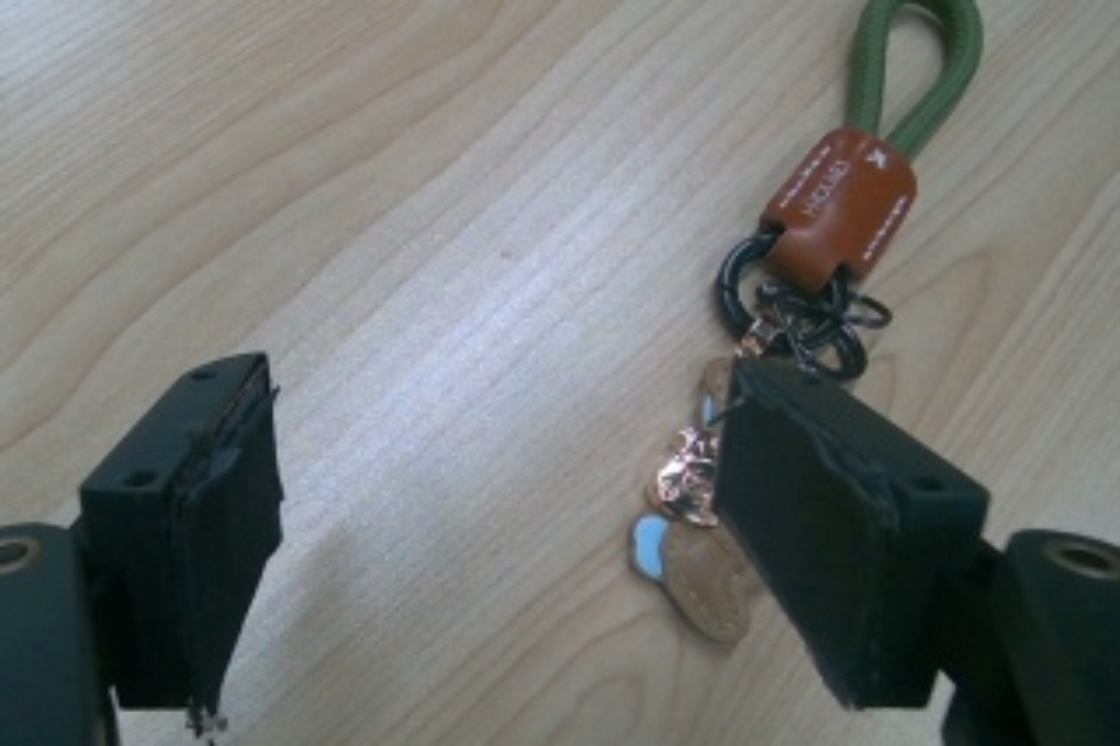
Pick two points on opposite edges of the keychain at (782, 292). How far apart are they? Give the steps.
Actual size ≈ 3.2 cm
Edges: (722, 264), (858, 328)
Size in the image = √((858 - 722)² + (328 - 264)²) = 150 px
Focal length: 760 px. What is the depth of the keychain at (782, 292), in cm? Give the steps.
Depth = focal length · actual size / size in the image = 760 · 3.2 / 150 = 16.2 cm
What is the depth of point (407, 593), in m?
0.14
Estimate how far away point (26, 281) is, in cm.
15.7
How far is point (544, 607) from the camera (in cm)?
14.1
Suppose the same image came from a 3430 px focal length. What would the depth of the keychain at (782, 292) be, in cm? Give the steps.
Depth = focal length · actual size / size in the image = 3430 · 3.2 / 150 = 73.2 cm
